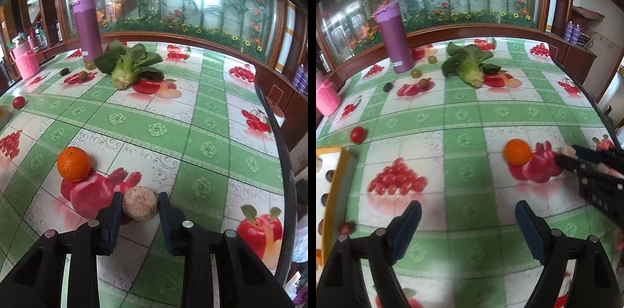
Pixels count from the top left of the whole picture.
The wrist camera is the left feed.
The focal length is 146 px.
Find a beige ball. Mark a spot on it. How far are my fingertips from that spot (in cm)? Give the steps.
Where the fingertips would meet: at (140, 198), depth ≈ 12.9 cm
Beige ball: at (139, 203), depth ≈ 11.2 cm
Ahead = object depth − fingertip depth = 11.2 − 12.9 = -1.7 cm
Right of the fingertips ≈ 0.0 cm
Down from the fingertips ≈ -0.1 cm
Distance = √(ahead² + right² + down²) = √((-1.7)² + 0.0² + (-0.1)²) = 1.7 cm
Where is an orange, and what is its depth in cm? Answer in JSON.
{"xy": [73, 163], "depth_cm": 12.5}
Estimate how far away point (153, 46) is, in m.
0.328
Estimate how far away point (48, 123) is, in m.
0.195
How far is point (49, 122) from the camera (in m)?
0.196
